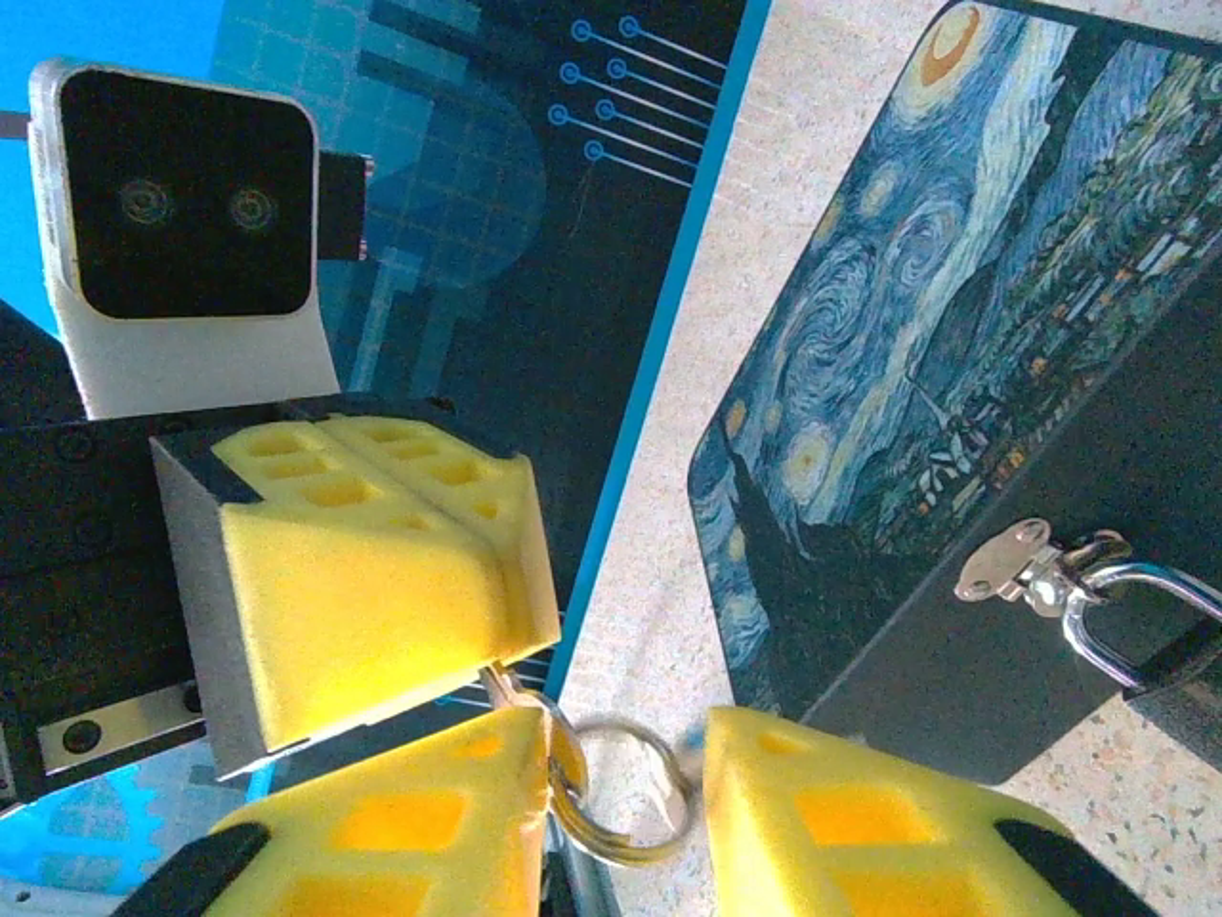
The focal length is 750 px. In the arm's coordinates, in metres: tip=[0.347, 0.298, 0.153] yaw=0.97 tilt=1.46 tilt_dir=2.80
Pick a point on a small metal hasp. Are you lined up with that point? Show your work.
Small metal hasp: at (1022, 562)
Where the gripper would land if lowered straight down: (1057, 828)
Error right in the picture ≈ 0.008 m (measured in the arm's xy plane; from this camera angle, the point appears left of the landing spot)
Error up in the picture ≈ 0.050 m
Picture right, in the arm's axes = (cos(yaw), sin(yaw)) = (cos(0.97), sin(0.97)) = (0.565, 0.825)
Picture up, in the arm's axes = (-sin(yaw), cos(yaw)) = (-0.825, 0.565)
Move = error right × picture right + error up × picture up = 0.008 × (0.565, 0.825) + 0.050 × (-0.825, 0.565) = (-0.037, 0.035) m
New position = tip + move = (0.347, 0.298) + (-0.037, 0.035) = (0.310, 0.333) m
Length of the move = √((-0.037)² + 0.035²) = 0.051 m
Lined up (within 0.02 m)? 0.051 ≥ 0.02, so no
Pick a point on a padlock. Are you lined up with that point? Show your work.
Padlock: at (1106, 648)
Where the gripper would land if lowered straight down: (1057, 828)
Error right in the picture ≈ -0.001 m
Error up in the picture ≈ 0.042 m
Picture right, in the arm's axes = (cos(yaw), sin(yaw)) = (cos(0.97), sin(0.97)) = (0.565, 0.825)
Picture up, in the arm's axes = (-sin(yaw), cos(yaw)) = (-0.825, 0.565)
Move = error right × picture right + error up × picture up = -0.001 × (0.565, 0.825) + 0.042 × (-0.825, 0.565) = (-0.035, 0.023) m
New position = tip + move = (0.347, 0.298) + (-0.035, 0.023) = (0.312, 0.321) m
Length of the move = √((-0.035)² + 0.023²) = 0.042 m
Lined up (within 0.02 m)? 0.042 ≥ 0.02, so no
